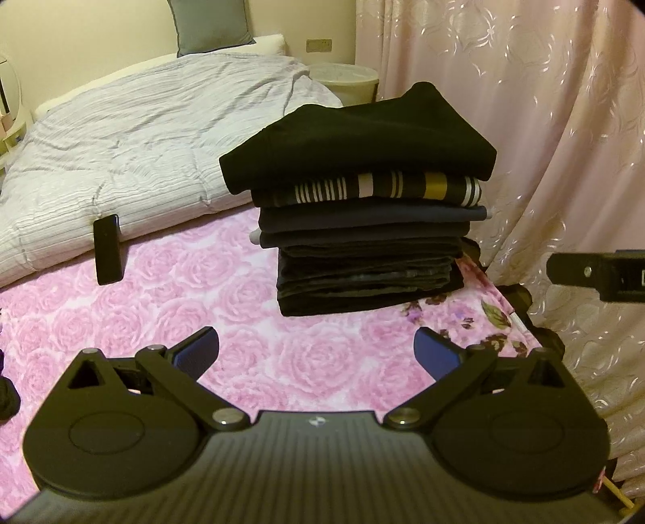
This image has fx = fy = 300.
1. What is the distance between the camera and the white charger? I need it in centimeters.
I can't spot any white charger.
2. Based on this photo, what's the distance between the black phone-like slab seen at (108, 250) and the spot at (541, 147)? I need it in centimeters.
About 127.2 centimetres, straight-line.
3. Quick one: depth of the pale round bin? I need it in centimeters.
About 143.1 centimetres from the camera.
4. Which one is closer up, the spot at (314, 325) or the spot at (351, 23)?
The spot at (314, 325) is the nearer one.
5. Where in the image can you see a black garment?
(355, 136)
